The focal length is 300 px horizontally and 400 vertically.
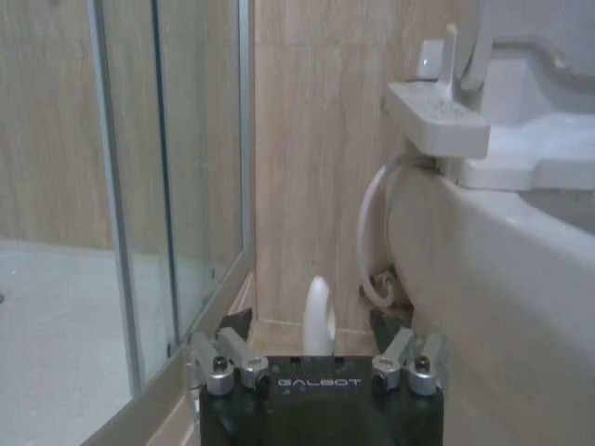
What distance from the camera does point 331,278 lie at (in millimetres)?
819

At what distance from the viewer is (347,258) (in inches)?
31.68

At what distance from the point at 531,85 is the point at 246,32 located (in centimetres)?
59.1

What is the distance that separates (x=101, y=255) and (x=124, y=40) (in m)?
0.650

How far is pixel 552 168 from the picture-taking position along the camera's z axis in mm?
367

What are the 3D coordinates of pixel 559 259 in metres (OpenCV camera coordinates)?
(0.228, 0.023, 0.258)

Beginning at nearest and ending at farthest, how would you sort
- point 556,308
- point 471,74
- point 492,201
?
point 556,308, point 492,201, point 471,74

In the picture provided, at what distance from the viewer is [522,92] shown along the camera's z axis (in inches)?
15.76

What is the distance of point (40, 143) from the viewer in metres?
0.857

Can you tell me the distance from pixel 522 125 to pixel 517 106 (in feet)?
0.077

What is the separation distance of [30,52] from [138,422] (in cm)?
83.8

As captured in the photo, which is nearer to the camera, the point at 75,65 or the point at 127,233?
the point at 127,233

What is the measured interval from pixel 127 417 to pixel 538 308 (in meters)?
0.504

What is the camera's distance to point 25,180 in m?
0.883

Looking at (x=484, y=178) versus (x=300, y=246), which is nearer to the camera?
(x=484, y=178)

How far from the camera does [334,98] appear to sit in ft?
2.423

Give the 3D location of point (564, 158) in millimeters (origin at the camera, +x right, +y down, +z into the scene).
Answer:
(329, -61, 365)

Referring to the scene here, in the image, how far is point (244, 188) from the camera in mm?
781

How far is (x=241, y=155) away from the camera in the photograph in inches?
30.55

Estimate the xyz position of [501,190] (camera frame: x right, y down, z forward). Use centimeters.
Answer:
(25.4, -3.2, 37.1)

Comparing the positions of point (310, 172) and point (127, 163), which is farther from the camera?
point (310, 172)

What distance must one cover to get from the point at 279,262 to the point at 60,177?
66.5cm

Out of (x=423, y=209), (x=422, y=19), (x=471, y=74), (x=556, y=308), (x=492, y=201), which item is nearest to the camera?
(x=556, y=308)
